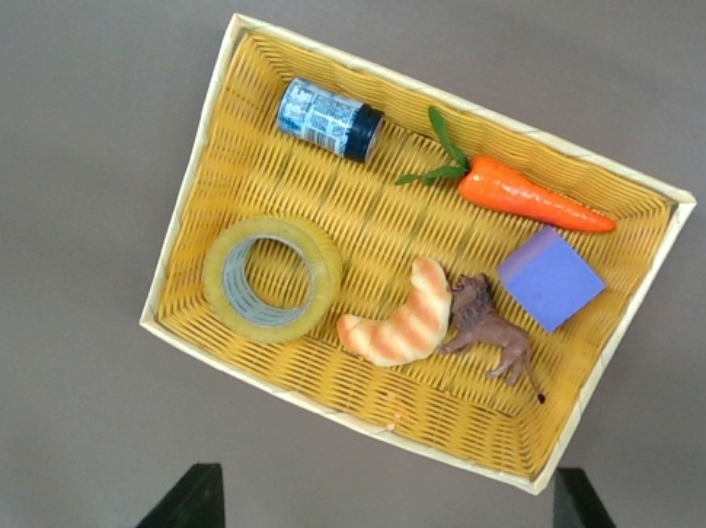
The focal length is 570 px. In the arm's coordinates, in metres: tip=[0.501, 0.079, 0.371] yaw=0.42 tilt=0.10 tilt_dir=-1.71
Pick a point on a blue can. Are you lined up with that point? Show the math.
Blue can: pixel (342, 124)
Where the gripper would land: (436, 264)
Error right in the picture ~ -0.073 m
Error up in the picture ~ 0.121 m
Picture right, in the arm's axes = (cos(yaw), sin(yaw)) = (cos(0.42), sin(0.42)) = (0.913, 0.408)
Picture up, in the arm's axes = (-sin(yaw), cos(yaw)) = (-0.408, 0.913)
Move = error right * picture right + error up * picture up = -0.073 * (0.913, 0.408) + 0.121 * (-0.408, 0.913) = (-0.116, 0.081) m
Goal = tip + move = (0.501, 0.079) + (-0.116, 0.081) = (0.385, 0.160) m
Distance to move = sqrt((-0.116)**2 + 0.081**2) = 0.141 m
Lined up (within 0.02 m)? 0.141 >= 0.02, so no
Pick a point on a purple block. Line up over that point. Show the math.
Purple block: pixel (546, 274)
Where the gripper would land: (436, 264)
Error right in the picture ~ 0.093 m
Error up in the picture ~ -0.001 m
Picture right, in the arm's axes = (cos(yaw), sin(yaw)) = (cos(0.42), sin(0.42)) = (0.913, 0.408)
Picture up, in the arm's axes = (-sin(yaw), cos(yaw)) = (-0.408, 0.913)
Move = error right * picture right + error up * picture up = 0.093 * (0.913, 0.408) + (-0.001) * (-0.408, 0.913) = (0.085, 0.037) m
Goal = tip + move = (0.501, 0.079) + (0.085, 0.037) = (0.586, 0.116) m
Distance to move = sqrt(0.085**2 + 0.037**2) = 0.093 m
Lined up before the move (within 0.02 m)? 0.093 >= 0.02, so no
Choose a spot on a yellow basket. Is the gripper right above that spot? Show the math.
Yellow basket: pixel (435, 408)
Where the gripper would land: (436, 264)
Error right in the picture ~ -0.001 m
Error up in the picture ~ -0.134 m
Picture right, in the arm's axes = (cos(yaw), sin(yaw)) = (cos(0.42), sin(0.42)) = (0.913, 0.408)
Picture up, in the arm's axes = (-sin(yaw), cos(yaw)) = (-0.408, 0.913)
Move = error right * picture right + error up * picture up = -0.001 * (0.913, 0.408) + (-0.134) * (-0.408, 0.913) = (0.054, -0.123) m
Goal = tip + move = (0.501, 0.079) + (0.054, -0.123) = (0.555, -0.044) m
Distance to move = sqrt(0.054**2 + (-0.123)**2) = 0.134 m
Lined up (within 0.02 m)? 0.134 >= 0.02, so no
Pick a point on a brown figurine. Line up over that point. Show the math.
Brown figurine: pixel (478, 323)
Where the gripper would land: (436, 264)
Error right in the picture ~ 0.038 m
Error up in the picture ~ -0.052 m
Picture right, in the arm's axes = (cos(yaw), sin(yaw)) = (cos(0.42), sin(0.42)) = (0.913, 0.408)
Picture up, in the arm's axes = (-sin(yaw), cos(yaw)) = (-0.408, 0.913)
Move = error right * picture right + error up * picture up = 0.038 * (0.913, 0.408) + (-0.052) * (-0.408, 0.913) = (0.056, -0.032) m
Goal = tip + move = (0.501, 0.079) + (0.056, -0.032) = (0.557, 0.047) m
Distance to move = sqrt(0.056**2 + (-0.032)**2) = 0.064 m
Lined up before the move (within 0.02 m)? 0.064 >= 0.02, so no
